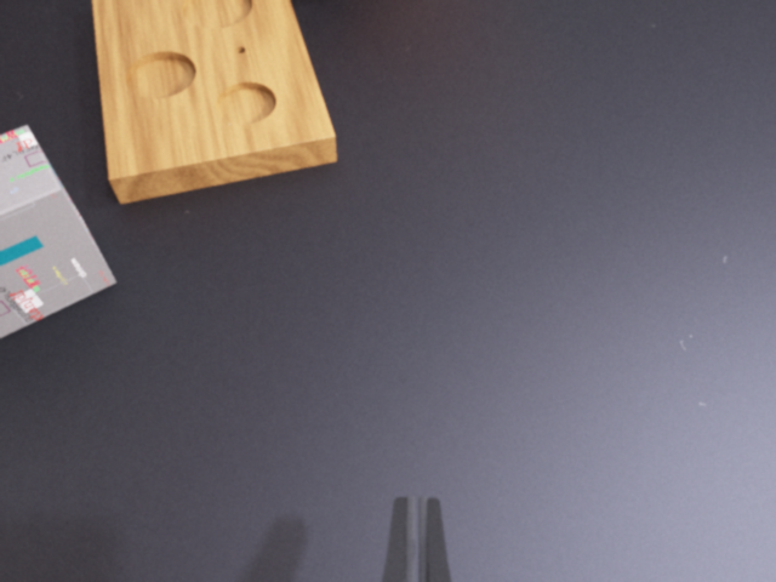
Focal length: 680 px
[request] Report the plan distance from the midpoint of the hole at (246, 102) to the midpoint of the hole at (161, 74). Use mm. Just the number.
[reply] 47
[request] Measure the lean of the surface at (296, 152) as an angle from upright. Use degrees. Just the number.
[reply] 0
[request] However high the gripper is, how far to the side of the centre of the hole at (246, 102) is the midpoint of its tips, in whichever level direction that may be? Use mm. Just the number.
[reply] 216
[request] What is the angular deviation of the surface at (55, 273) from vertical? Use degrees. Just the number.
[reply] 0
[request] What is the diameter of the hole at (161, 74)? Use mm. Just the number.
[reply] 33
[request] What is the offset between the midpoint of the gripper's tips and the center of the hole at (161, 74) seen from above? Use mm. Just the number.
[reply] 250
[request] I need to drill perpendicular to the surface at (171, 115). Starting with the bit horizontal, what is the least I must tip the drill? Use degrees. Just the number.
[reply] 90
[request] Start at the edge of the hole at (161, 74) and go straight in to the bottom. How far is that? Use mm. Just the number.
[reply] 5
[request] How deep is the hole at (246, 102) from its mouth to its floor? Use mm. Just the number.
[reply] 5
